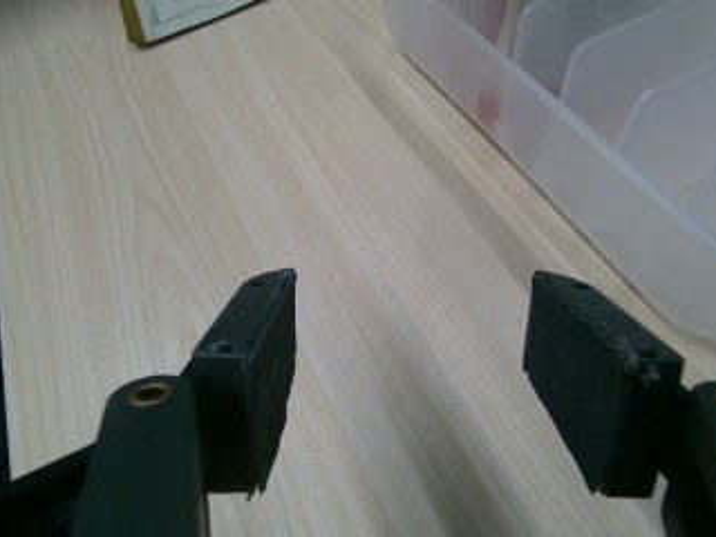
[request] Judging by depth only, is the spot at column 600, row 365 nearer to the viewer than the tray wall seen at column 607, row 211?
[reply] yes
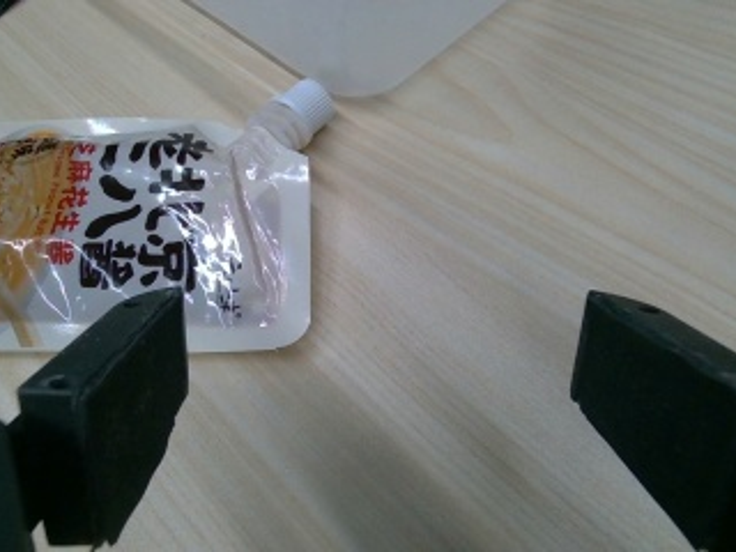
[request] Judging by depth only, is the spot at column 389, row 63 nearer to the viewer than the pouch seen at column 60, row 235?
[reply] no
